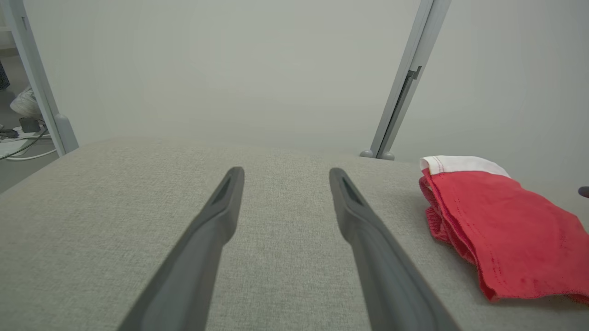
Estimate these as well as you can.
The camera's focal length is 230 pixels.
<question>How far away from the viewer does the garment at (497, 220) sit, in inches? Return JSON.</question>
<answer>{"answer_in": 8.5}</answer>
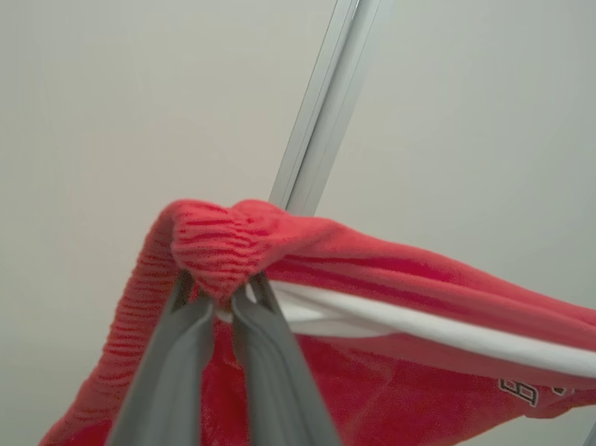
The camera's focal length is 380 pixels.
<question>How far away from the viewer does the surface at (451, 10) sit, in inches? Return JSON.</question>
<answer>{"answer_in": 20.3}</answer>
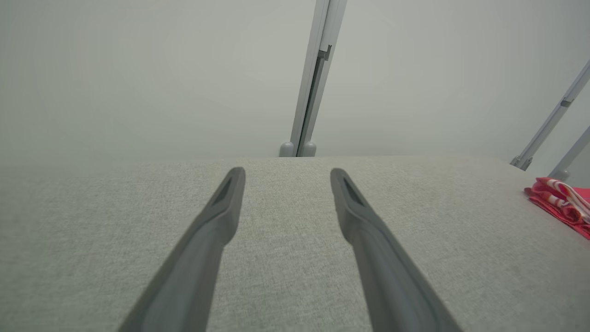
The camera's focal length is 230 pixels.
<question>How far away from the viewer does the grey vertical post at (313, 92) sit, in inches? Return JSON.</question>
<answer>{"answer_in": 23.3}</answer>
